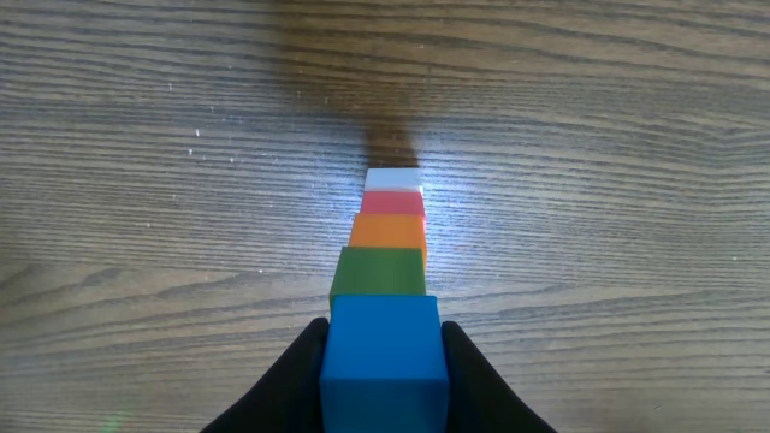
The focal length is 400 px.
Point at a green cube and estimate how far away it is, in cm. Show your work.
Location: (378, 271)
Edge pixels: (335, 277), (422, 266)
Size in the image = sqrt((422 - 335)^2 + (277 - 266)^2) = 88 px
Physical size ≈ 2.5 cm
Depth = focal length * physical size / size in the image = 400 * 2.5 / 88 = 11.4 cm
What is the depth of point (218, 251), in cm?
21.8
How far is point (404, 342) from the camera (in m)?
0.086
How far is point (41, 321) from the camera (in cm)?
24.1
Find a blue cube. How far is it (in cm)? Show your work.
Location: (383, 372)
Edge pixels: (324, 363), (444, 363)
Size in the image = 444 - 324 = 120 px
Physical size ≈ 2.5 cm
Depth = focal length * physical size / size in the image = 400 * 2.5 / 120 = 8.3 cm
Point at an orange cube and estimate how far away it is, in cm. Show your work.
Location: (380, 230)
Edge pixels: (354, 222), (425, 241)
Size in the image = sqrt((425 - 354)^2 + (241 - 222)^2) = 73 px
Physical size ≈ 2.6 cm
Depth = focal length * physical size / size in the image = 400 * 2.6 / 73 = 14.2 cm
